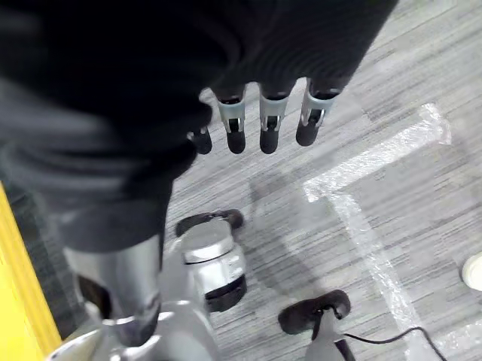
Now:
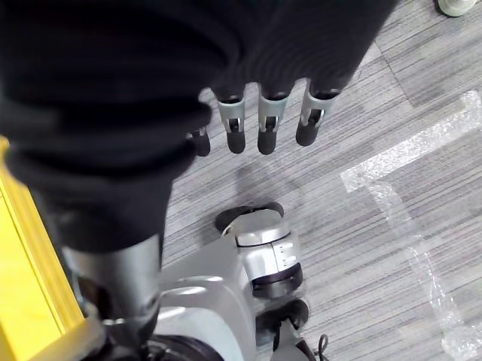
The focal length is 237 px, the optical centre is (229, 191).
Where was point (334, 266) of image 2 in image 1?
[298, 275]
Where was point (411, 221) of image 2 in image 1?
[371, 231]
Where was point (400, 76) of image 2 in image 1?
[357, 91]
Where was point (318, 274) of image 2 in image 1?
[283, 281]
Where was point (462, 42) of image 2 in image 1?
[420, 57]
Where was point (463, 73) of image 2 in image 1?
[420, 87]
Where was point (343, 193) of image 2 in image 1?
[305, 203]
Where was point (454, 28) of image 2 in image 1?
[410, 43]
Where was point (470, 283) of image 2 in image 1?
[432, 293]
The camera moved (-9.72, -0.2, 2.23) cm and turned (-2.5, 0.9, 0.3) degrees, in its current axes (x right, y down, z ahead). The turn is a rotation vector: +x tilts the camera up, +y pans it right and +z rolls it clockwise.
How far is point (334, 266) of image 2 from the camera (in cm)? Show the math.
In image 1: (298, 275)
Lens distortion: small
Without the rotation = (298, 275) rotated by (2.5, -0.9, -0.3) degrees = (293, 263)
Shift in x = 293 - 334 = -41 px
Pixels from centre = 293 - 229 = 64 px
Depth = (focal length × move right - pixels from centre × move ahead) / shift = (237 × (-9.72) - 64 × 2.23) / (-41) = (-2303.64 - 142.72) / (-41) = -2446.36 / (-41) = 59.7 cm
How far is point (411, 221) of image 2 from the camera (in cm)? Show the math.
In image 1: (371, 231)
Lens distortion: small
Without the rotation = (371, 231) rotated by (2.5, -0.9, -0.3) degrees = (365, 219)
Shift in x = 365 - 411 = -46 px
Pixels from centre = 365 - 229 = 136 px
Depth = (focal length × move right - pixels from centre × move ahead) / shift = (237 × (-9.72) - 136 × 2.23) / (-46) = (-2303.64 - 303.28) / (-46) = -2606.92 / (-46) = 56.7 cm
